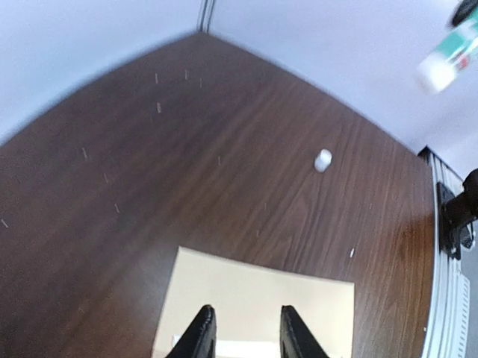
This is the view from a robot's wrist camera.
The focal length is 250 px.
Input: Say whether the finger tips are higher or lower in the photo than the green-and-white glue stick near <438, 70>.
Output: Lower
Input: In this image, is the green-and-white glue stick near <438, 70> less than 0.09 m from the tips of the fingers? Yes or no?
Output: No
